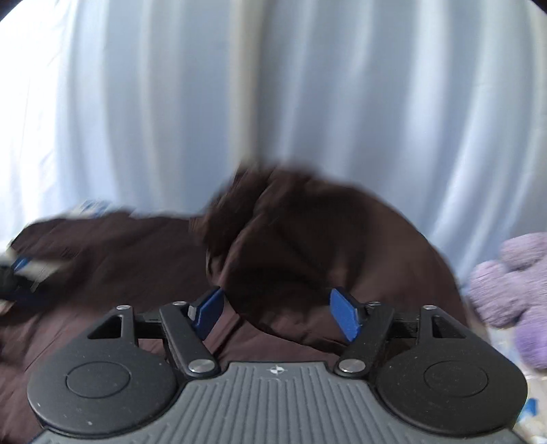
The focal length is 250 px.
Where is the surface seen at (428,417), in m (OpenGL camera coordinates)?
(0.031, -0.037, -0.035)

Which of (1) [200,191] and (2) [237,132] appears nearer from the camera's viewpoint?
(2) [237,132]

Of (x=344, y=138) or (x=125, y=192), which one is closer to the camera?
(x=344, y=138)

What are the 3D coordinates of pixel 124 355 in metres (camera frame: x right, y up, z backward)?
(-0.040, -0.032, -0.053)

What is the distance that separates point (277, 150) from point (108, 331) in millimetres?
450

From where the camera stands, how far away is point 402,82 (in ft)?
1.087

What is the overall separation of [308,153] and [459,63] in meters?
0.335

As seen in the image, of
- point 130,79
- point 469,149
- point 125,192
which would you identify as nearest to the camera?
point 469,149

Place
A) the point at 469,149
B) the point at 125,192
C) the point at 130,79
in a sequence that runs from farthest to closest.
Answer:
the point at 125,192
the point at 130,79
the point at 469,149

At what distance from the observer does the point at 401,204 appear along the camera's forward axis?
442mm

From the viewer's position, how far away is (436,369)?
4.8 cm

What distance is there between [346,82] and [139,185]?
0.556m

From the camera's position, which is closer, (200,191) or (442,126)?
(442,126)

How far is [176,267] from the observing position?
14.14 inches

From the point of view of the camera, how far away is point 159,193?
59.3 centimetres

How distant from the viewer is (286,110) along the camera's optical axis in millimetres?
425

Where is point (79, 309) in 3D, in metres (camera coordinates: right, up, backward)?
(-0.259, -0.100, -0.252)

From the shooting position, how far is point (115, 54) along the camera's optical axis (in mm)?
421

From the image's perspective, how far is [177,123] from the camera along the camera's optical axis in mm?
490

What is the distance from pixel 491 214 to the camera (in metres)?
0.362

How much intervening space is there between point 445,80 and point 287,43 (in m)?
0.280

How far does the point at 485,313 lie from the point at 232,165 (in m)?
0.511

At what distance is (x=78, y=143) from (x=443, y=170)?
960 millimetres
